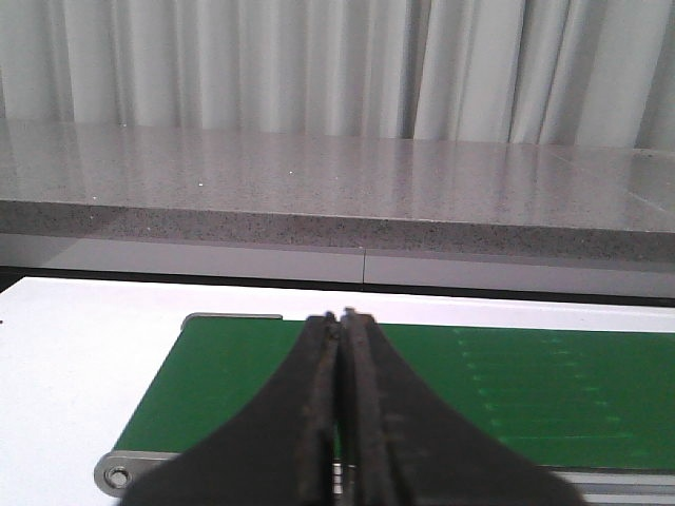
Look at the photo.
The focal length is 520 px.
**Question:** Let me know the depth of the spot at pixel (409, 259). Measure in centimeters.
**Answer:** 62 cm.

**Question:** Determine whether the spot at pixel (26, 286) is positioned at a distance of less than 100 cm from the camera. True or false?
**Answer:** True.

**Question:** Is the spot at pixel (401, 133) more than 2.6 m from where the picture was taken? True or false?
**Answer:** False.

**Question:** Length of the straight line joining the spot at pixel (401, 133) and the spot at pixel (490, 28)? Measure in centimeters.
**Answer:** 30 cm.

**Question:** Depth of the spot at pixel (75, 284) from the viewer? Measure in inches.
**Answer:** 25 in.

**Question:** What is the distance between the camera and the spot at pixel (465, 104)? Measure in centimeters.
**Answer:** 122 cm.

